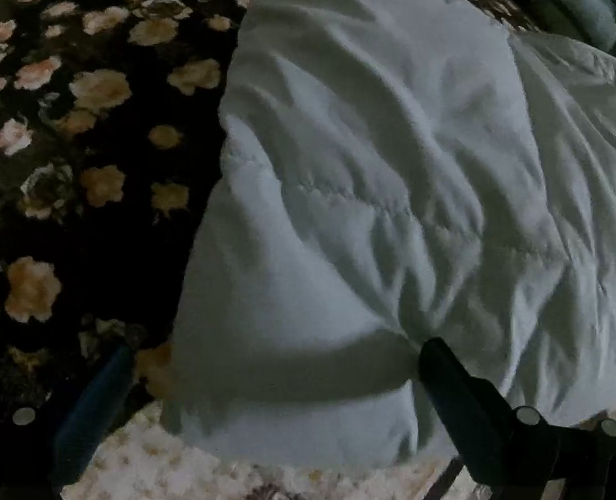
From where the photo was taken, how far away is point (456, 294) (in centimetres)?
12.3

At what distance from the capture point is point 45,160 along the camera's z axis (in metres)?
0.170

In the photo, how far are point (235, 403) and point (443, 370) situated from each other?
0.068 metres

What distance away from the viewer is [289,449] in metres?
0.107

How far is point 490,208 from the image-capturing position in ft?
0.425

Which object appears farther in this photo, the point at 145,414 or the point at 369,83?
the point at 145,414

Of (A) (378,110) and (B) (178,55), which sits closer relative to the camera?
(A) (378,110)

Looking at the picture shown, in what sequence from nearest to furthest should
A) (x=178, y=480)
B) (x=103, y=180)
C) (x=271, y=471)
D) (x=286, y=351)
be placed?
(x=286, y=351), (x=178, y=480), (x=271, y=471), (x=103, y=180)

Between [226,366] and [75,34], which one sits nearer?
[226,366]

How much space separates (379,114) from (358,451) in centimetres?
12.2

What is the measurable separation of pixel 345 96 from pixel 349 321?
0.081 metres

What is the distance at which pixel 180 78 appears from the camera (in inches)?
8.81

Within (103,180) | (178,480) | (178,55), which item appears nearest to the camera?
(178,480)

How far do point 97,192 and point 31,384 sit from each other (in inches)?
4.67

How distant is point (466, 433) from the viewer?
7.7cm

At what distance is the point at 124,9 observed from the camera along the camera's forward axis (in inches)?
8.79

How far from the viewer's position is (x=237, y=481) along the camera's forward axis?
15.1 centimetres

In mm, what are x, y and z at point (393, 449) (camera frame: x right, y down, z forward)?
(33, 74, 111)

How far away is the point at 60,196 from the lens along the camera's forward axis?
0.169 metres

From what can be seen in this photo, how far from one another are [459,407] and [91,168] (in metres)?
0.224

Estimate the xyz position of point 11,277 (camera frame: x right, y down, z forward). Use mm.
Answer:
(-164, 16, 141)

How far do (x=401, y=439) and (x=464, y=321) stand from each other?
0.050m

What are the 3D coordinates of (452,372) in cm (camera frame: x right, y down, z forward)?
(4.4, 3.6, 9.4)
